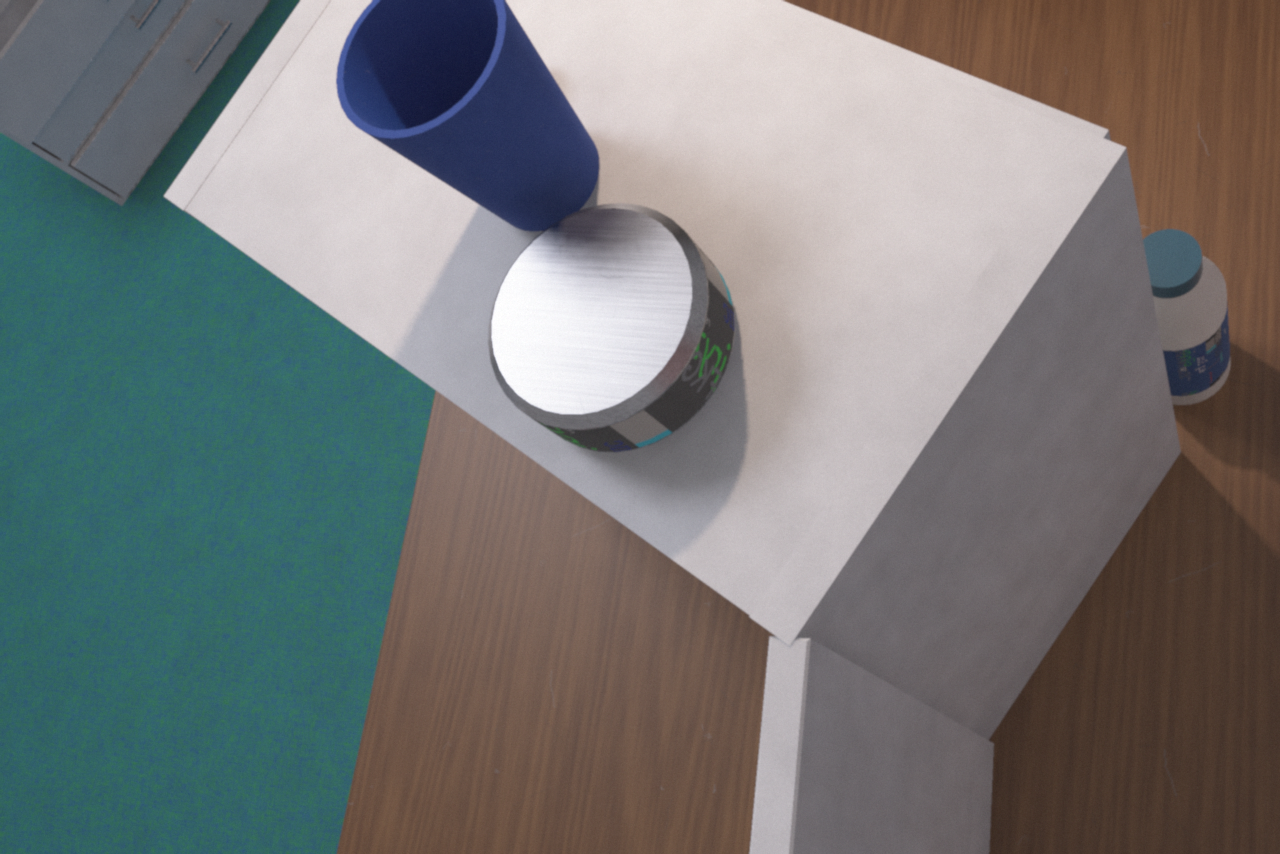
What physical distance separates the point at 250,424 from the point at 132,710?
0.47 metres

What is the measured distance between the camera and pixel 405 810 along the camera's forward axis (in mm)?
850

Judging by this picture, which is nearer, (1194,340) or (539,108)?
(539,108)

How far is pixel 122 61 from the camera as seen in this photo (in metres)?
2.24

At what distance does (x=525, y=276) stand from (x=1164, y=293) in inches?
12.72

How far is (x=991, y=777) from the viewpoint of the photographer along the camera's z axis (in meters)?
0.70

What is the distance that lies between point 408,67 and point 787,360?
0.580 feet

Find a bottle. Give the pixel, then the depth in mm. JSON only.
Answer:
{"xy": [1189, 315], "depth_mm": 631}

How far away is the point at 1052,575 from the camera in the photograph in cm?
64.0

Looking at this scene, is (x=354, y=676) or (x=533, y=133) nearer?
(x=533, y=133)

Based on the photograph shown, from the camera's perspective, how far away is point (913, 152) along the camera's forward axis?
1.509ft

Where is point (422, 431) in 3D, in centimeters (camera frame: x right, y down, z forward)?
(-32.3, 0.7, 194.6)

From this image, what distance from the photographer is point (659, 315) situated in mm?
440

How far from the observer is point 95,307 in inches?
91.77

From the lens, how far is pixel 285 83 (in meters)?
0.60

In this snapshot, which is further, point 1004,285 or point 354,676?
point 354,676

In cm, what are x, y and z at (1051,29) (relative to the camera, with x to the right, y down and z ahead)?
(26.2, -25.3, 83.3)

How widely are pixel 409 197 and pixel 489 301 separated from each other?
70mm
